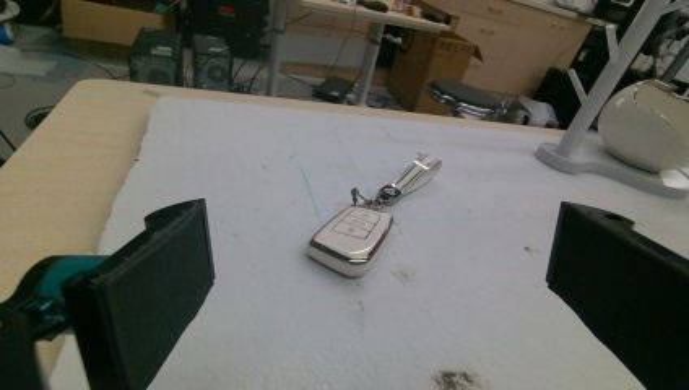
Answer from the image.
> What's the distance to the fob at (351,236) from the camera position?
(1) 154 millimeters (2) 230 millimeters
2
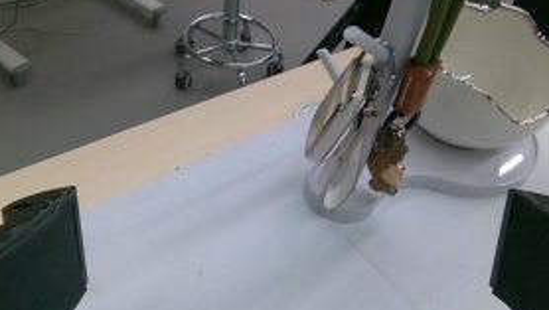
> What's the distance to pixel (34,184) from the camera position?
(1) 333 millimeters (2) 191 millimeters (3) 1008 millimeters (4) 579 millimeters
1
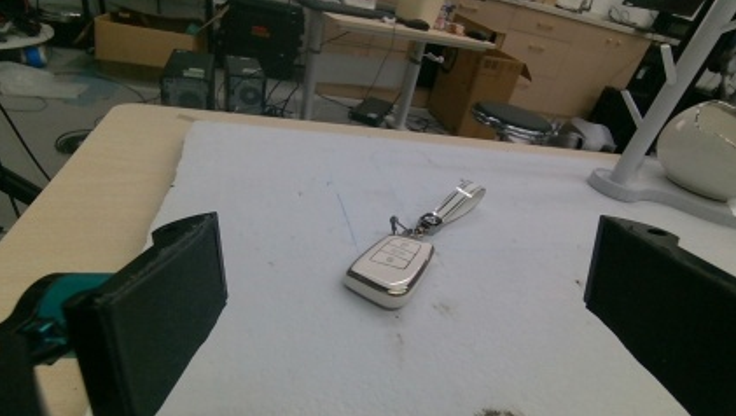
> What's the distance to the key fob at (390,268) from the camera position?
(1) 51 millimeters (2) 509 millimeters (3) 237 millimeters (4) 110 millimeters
3
